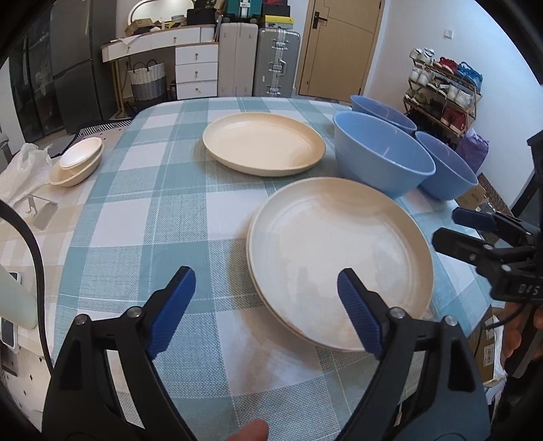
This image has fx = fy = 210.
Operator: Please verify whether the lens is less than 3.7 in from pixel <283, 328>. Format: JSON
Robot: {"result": false}
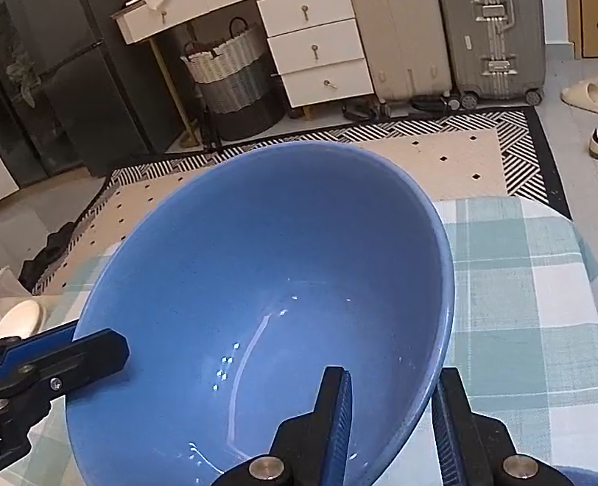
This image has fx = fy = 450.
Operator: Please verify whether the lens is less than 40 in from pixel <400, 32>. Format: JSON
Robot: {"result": false}
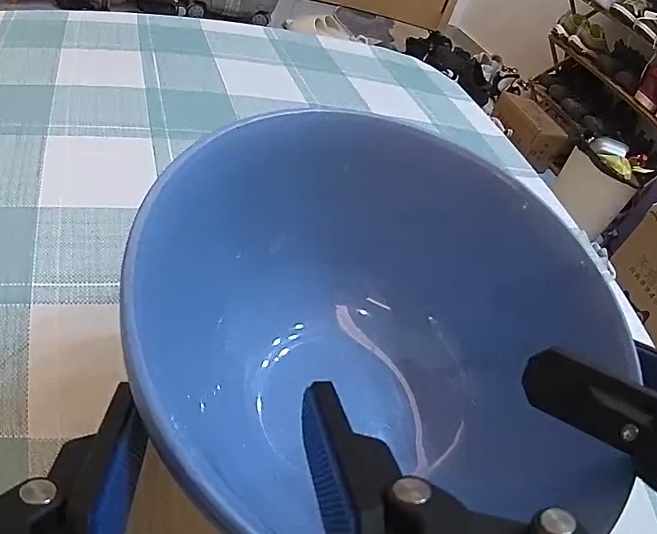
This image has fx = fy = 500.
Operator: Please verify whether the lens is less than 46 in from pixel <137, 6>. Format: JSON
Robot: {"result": false}
